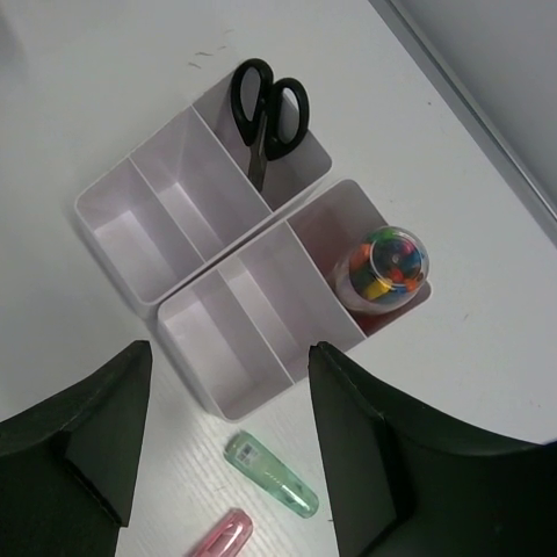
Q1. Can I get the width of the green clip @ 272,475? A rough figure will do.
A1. around 25 mm

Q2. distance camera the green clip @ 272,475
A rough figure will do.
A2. around 355 mm

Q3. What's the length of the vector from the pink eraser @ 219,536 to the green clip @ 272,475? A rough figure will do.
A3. around 59 mm

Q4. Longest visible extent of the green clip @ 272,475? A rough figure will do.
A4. around 89 mm

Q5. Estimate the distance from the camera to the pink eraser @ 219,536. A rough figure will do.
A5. around 342 mm

